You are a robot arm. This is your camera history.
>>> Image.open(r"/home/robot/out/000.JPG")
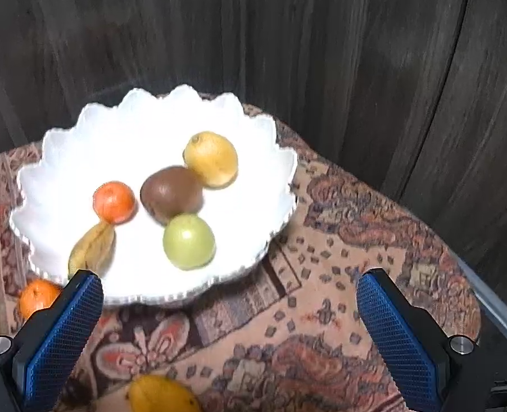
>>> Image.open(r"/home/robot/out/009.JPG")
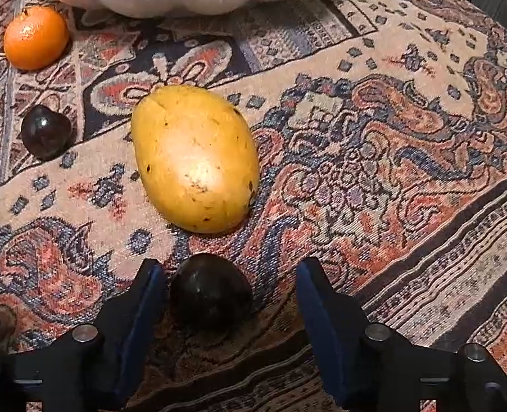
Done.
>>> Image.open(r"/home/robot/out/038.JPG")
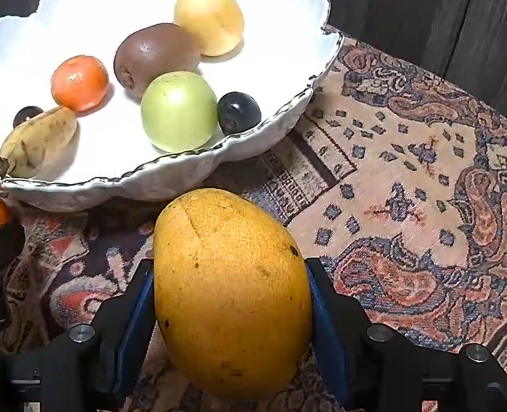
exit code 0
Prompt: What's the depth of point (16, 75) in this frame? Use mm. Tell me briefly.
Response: 224 mm.

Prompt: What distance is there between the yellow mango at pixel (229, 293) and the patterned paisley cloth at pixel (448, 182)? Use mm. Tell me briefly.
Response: ~179 mm

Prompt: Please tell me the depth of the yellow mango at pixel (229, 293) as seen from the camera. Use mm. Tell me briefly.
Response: Roughly 91 mm from the viewpoint.

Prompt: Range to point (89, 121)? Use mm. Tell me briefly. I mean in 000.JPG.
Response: The depth is 379 mm.

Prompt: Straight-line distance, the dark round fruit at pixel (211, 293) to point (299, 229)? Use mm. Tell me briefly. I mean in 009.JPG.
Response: 51 mm or so.

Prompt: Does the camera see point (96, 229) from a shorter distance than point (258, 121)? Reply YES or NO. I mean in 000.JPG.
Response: YES

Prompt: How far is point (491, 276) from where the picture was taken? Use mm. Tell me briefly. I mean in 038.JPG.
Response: Estimated at 164 mm.

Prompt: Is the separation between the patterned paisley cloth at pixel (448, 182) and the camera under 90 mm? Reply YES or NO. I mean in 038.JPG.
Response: NO

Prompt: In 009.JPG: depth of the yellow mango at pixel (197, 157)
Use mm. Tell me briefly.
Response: It's about 122 mm away.

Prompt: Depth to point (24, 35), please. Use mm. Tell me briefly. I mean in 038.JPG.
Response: Somewhere near 231 mm.

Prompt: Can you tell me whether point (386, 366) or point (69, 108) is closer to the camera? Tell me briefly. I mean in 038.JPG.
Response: Point (386, 366), it seems.

